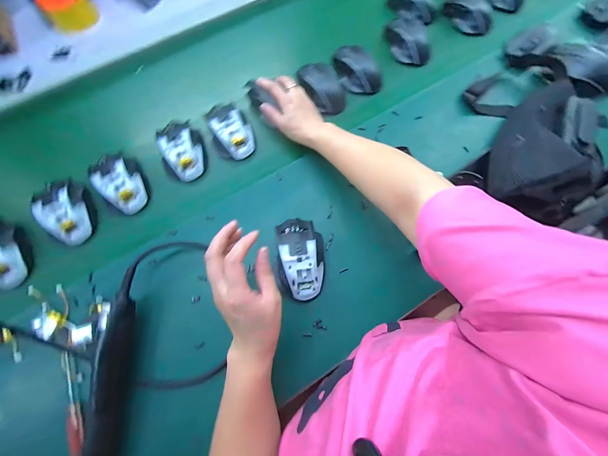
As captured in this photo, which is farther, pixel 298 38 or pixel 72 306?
pixel 298 38

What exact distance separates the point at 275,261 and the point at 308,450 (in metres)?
0.214

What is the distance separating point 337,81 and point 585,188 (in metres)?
0.424

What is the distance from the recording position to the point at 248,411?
288 millimetres

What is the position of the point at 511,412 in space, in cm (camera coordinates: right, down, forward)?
(11.5, 10.2, 14.7)

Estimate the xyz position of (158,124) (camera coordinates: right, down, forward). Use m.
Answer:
(-0.308, -0.218, 0.562)

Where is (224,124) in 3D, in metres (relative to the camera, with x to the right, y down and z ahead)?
(-0.133, -0.174, 0.446)

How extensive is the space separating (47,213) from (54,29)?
1.556ft

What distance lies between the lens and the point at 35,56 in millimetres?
563

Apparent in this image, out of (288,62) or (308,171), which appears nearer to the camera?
(308,171)

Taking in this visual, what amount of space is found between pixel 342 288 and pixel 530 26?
60.5 centimetres

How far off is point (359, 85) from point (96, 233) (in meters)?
0.522

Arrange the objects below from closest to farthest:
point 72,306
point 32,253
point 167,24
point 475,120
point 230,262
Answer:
point 230,262 → point 72,306 → point 32,253 → point 475,120 → point 167,24

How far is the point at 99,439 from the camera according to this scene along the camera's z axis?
32.0 centimetres

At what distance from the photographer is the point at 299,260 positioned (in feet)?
1.200

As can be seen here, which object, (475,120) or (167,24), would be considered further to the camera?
(167,24)

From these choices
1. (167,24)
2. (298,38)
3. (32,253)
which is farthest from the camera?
(298,38)

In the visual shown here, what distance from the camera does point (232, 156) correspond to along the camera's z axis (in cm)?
46.1

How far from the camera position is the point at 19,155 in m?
0.549

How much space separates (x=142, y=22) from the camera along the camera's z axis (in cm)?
59.1

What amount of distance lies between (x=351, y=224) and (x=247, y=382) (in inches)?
10.17

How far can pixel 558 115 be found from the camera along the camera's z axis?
41.9cm

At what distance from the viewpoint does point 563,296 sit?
0.151 metres
